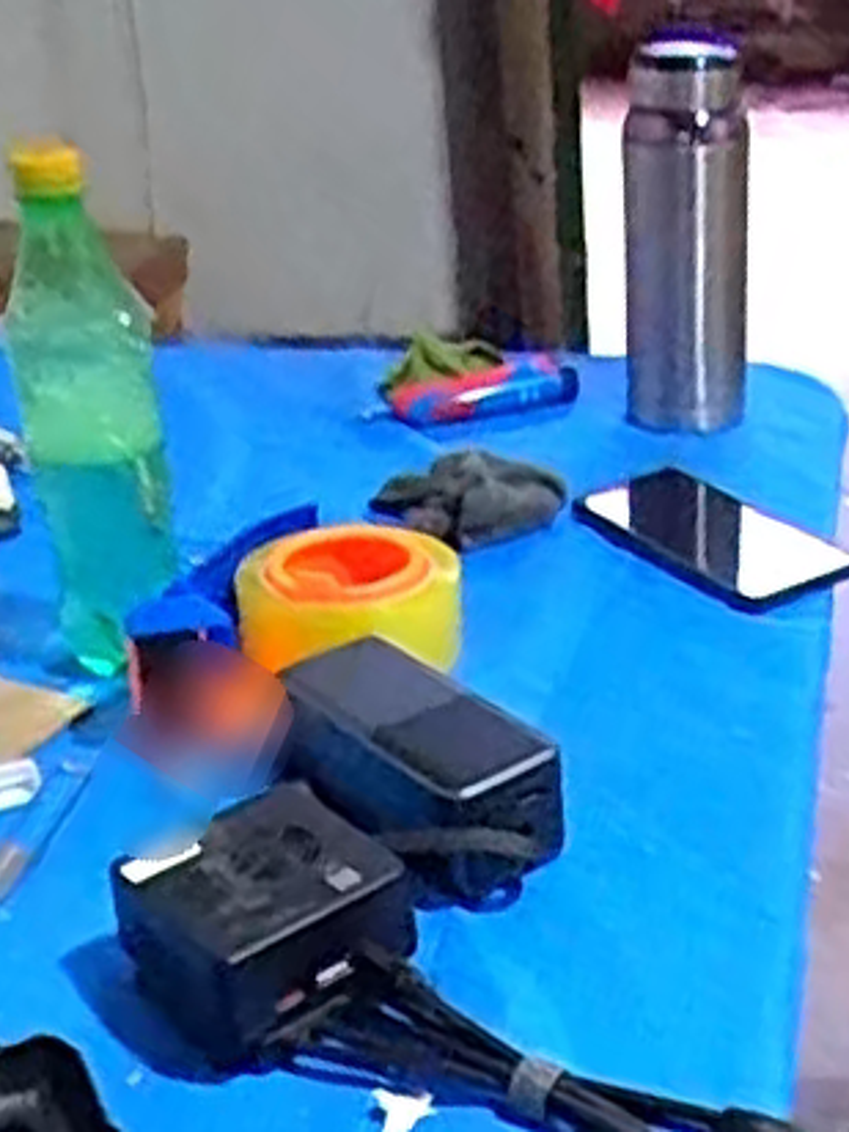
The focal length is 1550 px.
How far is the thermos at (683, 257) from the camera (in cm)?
101.8
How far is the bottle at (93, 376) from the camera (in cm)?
71.2
